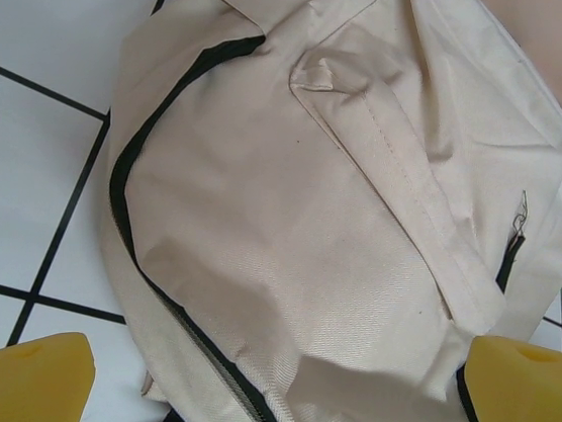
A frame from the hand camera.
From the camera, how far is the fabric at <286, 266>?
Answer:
Approximately 215 mm
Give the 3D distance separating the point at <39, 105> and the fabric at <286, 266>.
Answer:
Approximately 154 mm
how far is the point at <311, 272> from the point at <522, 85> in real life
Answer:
Approximately 268 mm
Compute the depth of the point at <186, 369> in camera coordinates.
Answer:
Approximately 195 mm
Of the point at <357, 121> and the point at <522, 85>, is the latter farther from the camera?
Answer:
Yes
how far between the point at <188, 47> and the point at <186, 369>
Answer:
Approximately 173 mm
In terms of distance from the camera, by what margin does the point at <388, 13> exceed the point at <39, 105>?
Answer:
Approximately 91 mm
